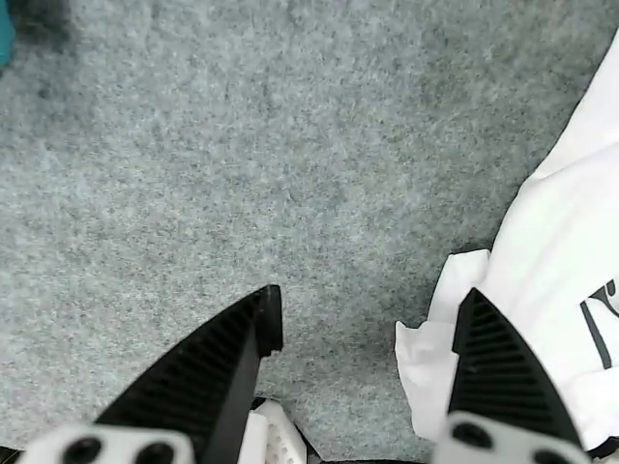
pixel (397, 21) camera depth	16.9 cm
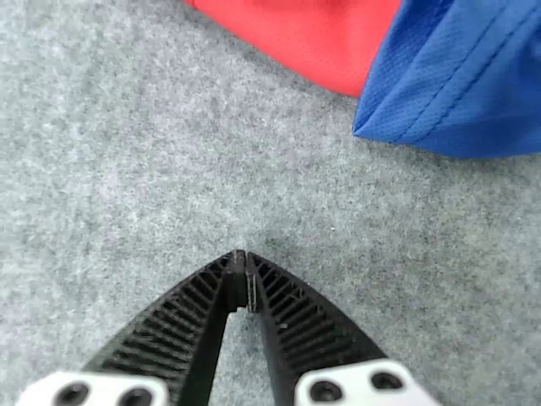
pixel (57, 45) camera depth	14.5 cm
